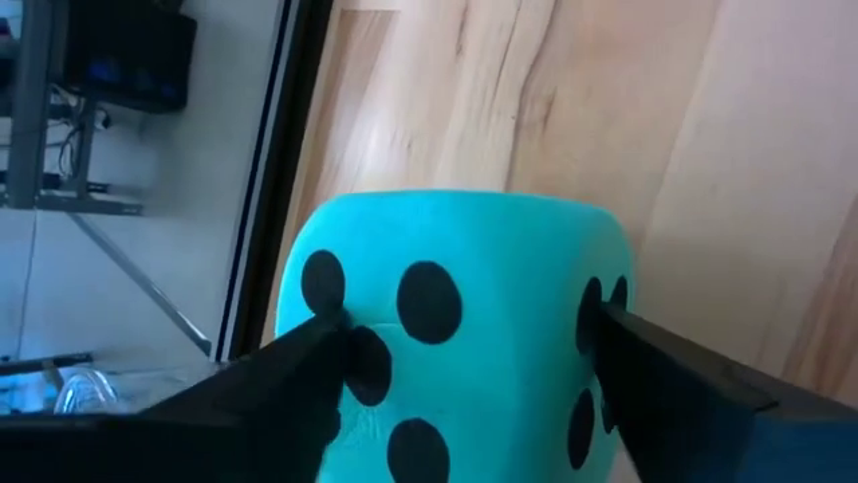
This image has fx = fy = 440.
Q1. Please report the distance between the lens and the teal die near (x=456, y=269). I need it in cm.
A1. About 8.2 centimetres.

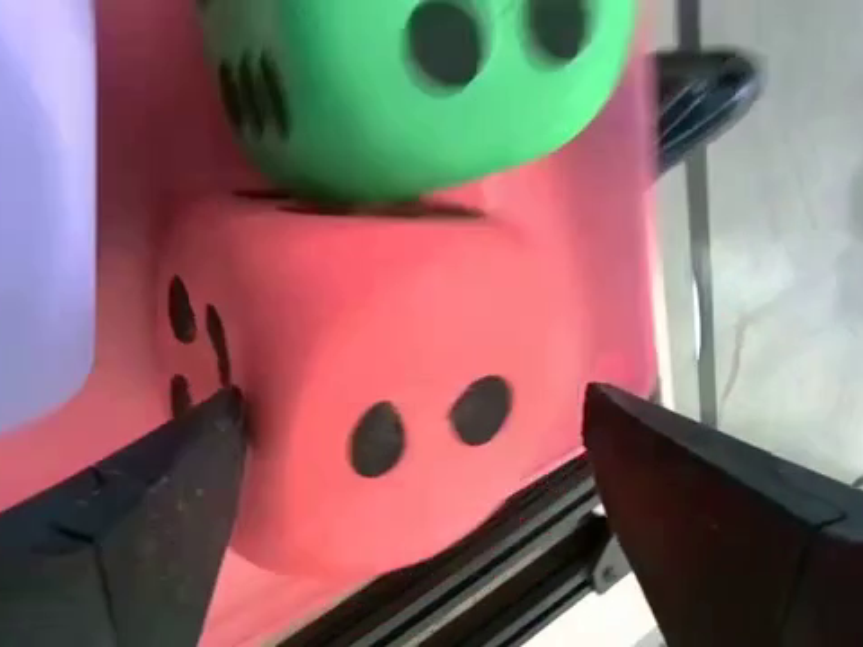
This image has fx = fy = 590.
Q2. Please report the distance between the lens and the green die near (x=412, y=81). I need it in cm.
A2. About 10.5 centimetres.

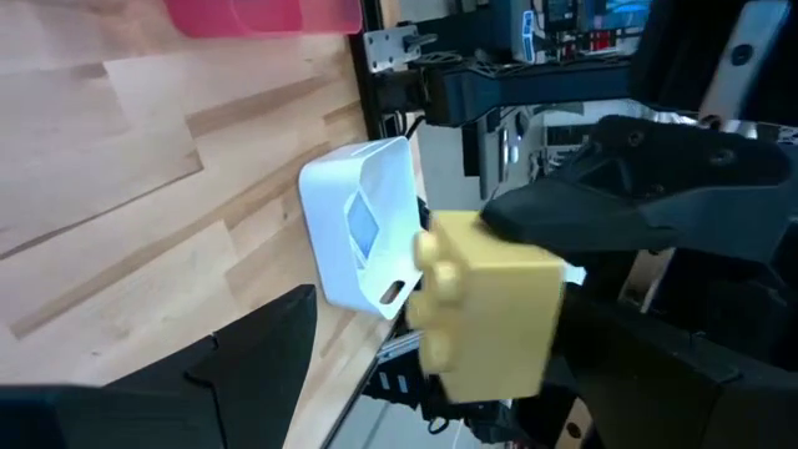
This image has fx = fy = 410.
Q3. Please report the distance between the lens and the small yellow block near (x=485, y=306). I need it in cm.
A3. About 7.6 centimetres.

